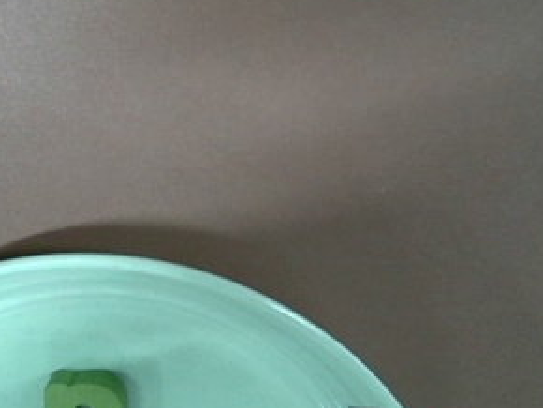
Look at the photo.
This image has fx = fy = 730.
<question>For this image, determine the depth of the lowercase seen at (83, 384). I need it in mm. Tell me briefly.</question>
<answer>The depth is 202 millimetres.</answer>
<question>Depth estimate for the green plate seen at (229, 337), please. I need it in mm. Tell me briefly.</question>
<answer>The camera is 209 millimetres from the green plate seen at (229, 337).</answer>
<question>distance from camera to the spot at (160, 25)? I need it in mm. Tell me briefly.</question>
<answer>Looks like 189 millimetres.</answer>
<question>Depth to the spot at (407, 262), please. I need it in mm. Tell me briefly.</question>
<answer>Around 212 millimetres.</answer>
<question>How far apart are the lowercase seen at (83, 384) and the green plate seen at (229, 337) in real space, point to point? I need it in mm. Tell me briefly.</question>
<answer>Somewhere around 43 millimetres.</answer>
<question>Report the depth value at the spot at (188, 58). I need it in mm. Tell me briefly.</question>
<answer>Roughly 191 millimetres.</answer>
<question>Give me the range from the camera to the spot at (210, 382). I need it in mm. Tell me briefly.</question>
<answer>Roughly 213 millimetres.</answer>
